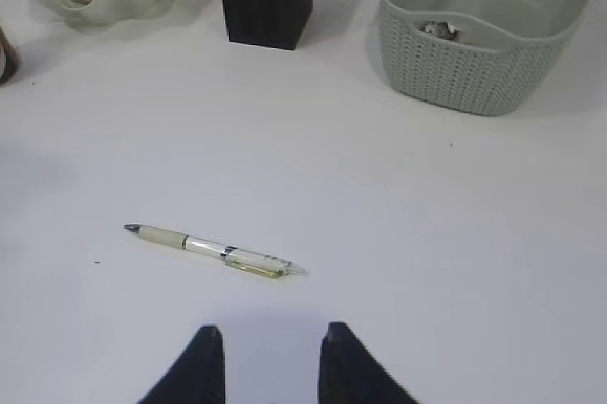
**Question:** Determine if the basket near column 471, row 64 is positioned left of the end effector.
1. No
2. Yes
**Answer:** 1

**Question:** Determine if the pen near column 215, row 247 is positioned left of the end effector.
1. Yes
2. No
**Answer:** 1

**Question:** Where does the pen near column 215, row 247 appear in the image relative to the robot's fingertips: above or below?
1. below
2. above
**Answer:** 2

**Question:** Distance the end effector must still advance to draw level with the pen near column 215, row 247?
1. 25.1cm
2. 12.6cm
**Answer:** 1

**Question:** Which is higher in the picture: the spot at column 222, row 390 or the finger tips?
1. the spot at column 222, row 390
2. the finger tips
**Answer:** 2

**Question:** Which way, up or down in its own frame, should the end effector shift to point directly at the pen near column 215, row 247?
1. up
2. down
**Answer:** 2

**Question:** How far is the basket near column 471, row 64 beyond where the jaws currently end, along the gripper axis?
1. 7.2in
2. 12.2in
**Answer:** 2

